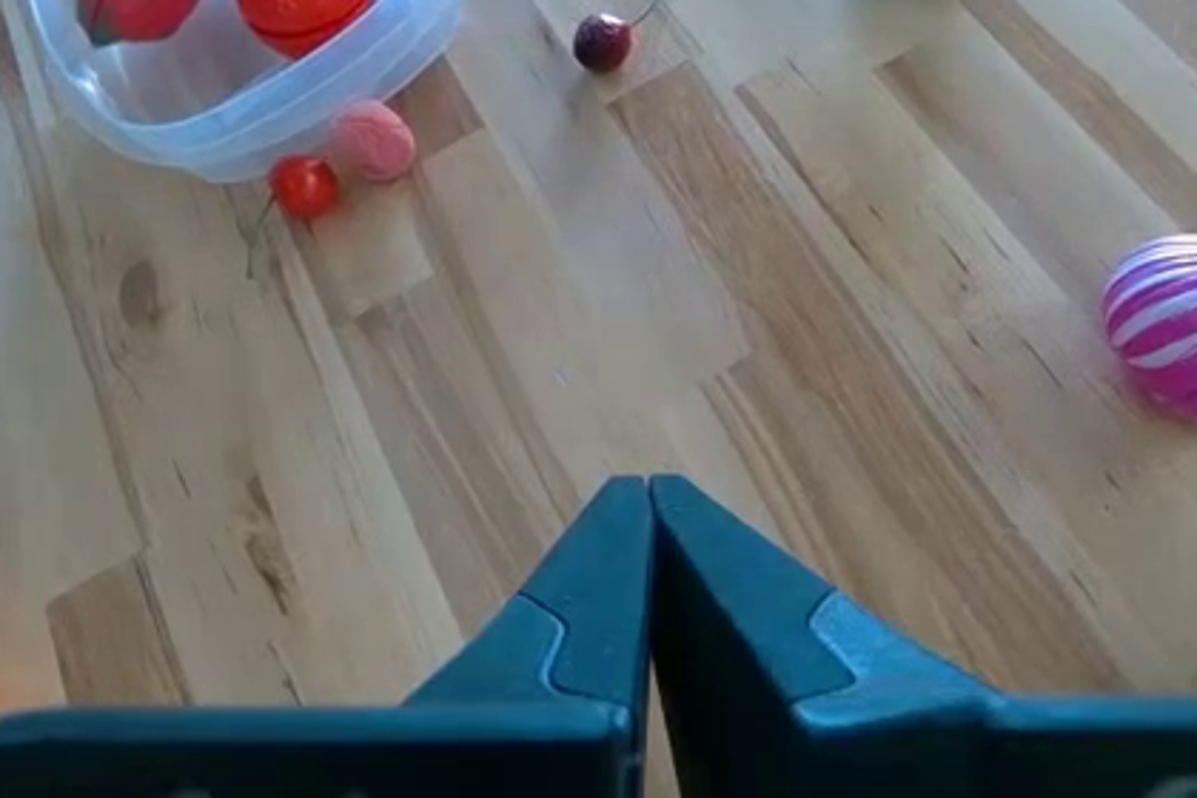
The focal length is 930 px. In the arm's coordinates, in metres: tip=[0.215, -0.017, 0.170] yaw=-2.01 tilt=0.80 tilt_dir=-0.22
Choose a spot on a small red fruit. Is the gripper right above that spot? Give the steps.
Small red fruit: at (303, 189)
Where the gripper would land: (731, 672)
Error right in the picture ~ -0.153 m
Error up in the picture ~ 0.182 m
Picture right, in the arm's axes = (cos(yaw), sin(yaw)) = (cos(-2.01), sin(-2.01)) = (-0.425, -0.905)
Picture up, in the arm's axes = (-sin(yaw), cos(yaw)) = (0.905, -0.425)
Move = error right * picture right + error up * picture up = -0.153 * (-0.425, -0.905) + 0.182 * (0.905, -0.425) = (0.230, 0.061) m
Target = tip + move = (0.215, -0.017) + (0.230, 0.061) = (0.445, 0.044) m
Distance to move = sqrt(0.230**2 + 0.061**2) = 0.238 m
Lined up (within 0.02 m)? 0.238 >= 0.02, so no
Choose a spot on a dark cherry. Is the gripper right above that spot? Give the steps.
Dark cherry: at (608, 38)
Where the gripper would land: (731, 672)
Error right in the picture ~ -0.031 m
Error up in the picture ~ 0.237 m
Picture right, in the arm's axes = (cos(yaw), sin(yaw)) = (cos(-2.01), sin(-2.01)) = (-0.425, -0.905)
Picture up, in the arm's axes = (-sin(yaw), cos(yaw)) = (0.905, -0.425)
Move = error right * picture right + error up * picture up = -0.031 * (-0.425, -0.905) + 0.237 * (0.905, -0.425) = (0.228, -0.073) m
Target = tip + move = (0.215, -0.017) + (0.228, -0.073) = (0.443, -0.090) m
Distance to move = sqrt(0.228**2 + (-0.073)**2) = 0.239 m
Lined up (within 0.02 m)? 0.239 >= 0.02, so no
